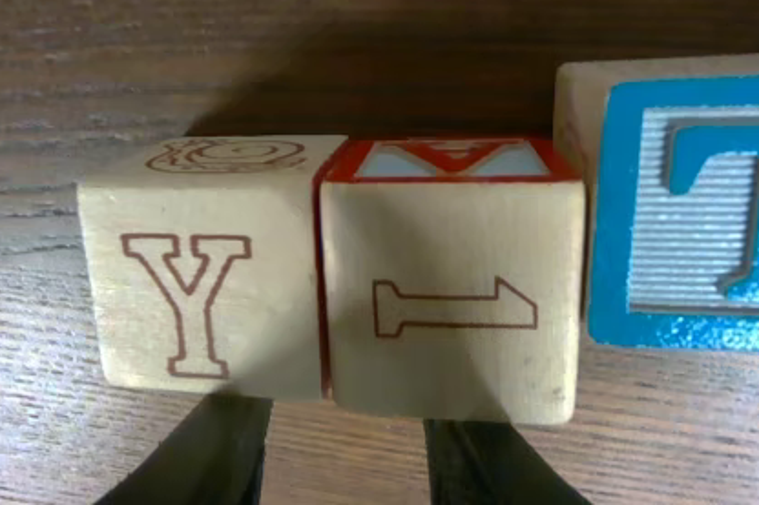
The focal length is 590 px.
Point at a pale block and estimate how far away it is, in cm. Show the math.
Position in the image: (196, 212)
Edges: (87, 250), (316, 268)
Apparent span = sqrt((316 - 87)^2 + (268 - 250)^2) = 230 px
Actual span ≈ 3.0 cm
Distance from the camera = focal length * actual span / apparent span = 590 * 3.0 / 230 = 7.7 cm
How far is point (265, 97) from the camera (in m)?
0.10
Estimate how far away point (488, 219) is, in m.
0.07
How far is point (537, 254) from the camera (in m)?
0.07
